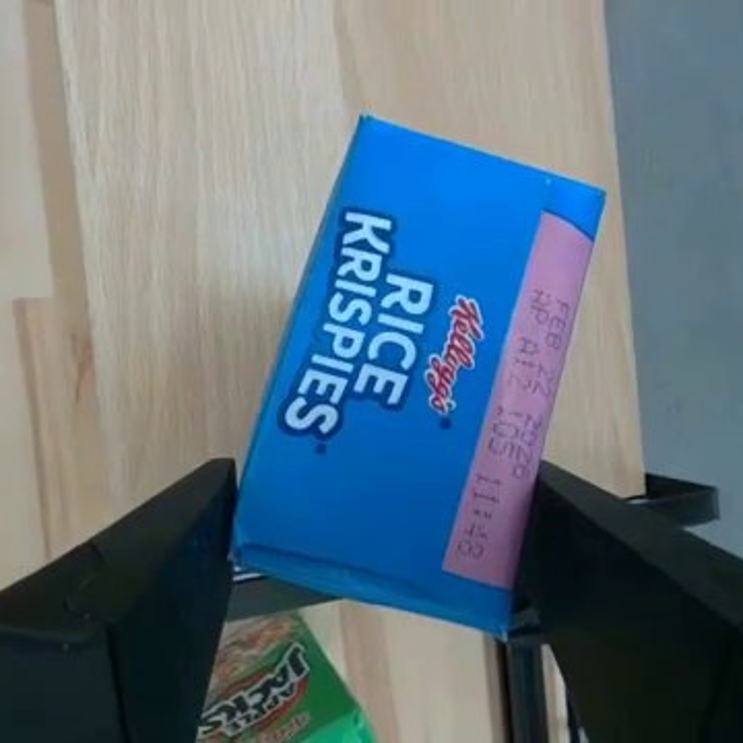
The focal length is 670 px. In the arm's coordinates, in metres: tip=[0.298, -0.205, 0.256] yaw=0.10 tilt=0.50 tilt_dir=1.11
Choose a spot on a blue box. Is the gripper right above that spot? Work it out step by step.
Blue box: pixel (417, 455)
Spot straight below the gripper: (383, 491)
Offset right in the image ≈ -0.001 m
Offset up in the image ≈ 0.007 m
Image right, in the arm's axes = (cos(yaw), sin(yaw)) = (cos(0.10), sin(0.10)) = (0.995, 0.100)
Image up, in the arm's axes = (-sin(yaw), cos(yaw)) = (-0.100, 0.995)
Move = offset right × image right + offset up × image up = -0.001 × (0.995, 0.100) + 0.007 × (-0.100, 0.995) = (-0.002, 0.007) m
Target = tip + move = (0.298, -0.205) + (-0.002, 0.007) = (0.296, -0.198) m
Distance to move = √((-0.002)² + 0.007²) = 0.007 m
Lined up (within 0.02 m)? 0.007 < 0.02, so yes
